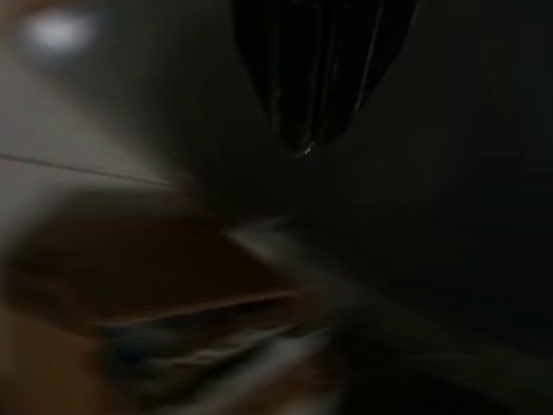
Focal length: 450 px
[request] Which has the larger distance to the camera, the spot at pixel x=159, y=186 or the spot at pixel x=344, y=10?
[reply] spot at pixel x=159, y=186
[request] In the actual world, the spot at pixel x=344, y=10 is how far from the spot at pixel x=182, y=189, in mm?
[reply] 830
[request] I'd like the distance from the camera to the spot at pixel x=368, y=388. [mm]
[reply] 777
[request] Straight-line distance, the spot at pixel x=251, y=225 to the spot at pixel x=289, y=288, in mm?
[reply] 133
